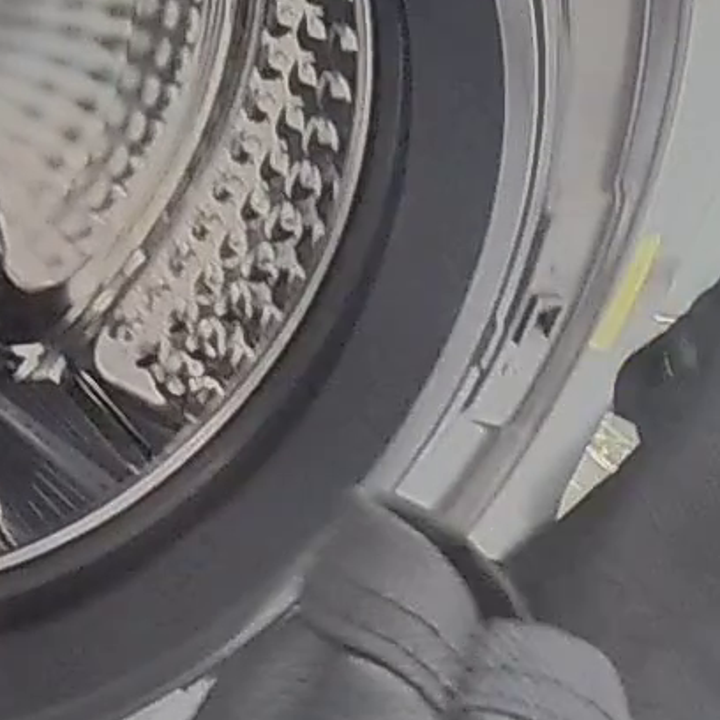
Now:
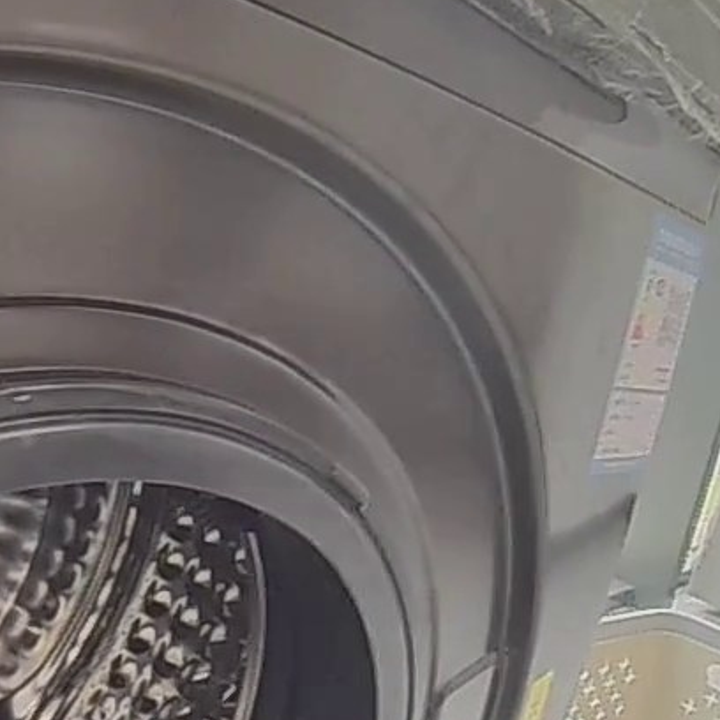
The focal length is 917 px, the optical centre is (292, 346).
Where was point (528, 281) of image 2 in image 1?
out of view
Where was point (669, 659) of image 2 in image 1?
hidden
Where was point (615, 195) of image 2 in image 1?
out of view
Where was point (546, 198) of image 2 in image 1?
out of view
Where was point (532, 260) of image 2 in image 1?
out of view
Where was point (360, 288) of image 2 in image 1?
out of view
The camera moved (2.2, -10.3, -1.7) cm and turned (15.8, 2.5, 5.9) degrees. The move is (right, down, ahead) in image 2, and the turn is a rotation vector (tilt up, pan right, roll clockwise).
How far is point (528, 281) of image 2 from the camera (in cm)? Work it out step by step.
Match in image 1: out of view, so can't triangulate
Depth by eye ≈ 29.0 cm
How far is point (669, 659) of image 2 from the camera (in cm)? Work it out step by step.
Match in image 1: hidden, so can't triangulate
Depth by eye ≈ 95.9 cm
